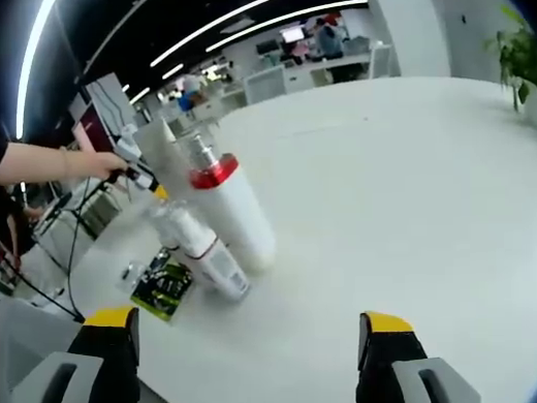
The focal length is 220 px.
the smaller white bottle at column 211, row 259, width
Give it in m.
About 0.03 m

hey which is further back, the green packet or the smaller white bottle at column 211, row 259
The green packet

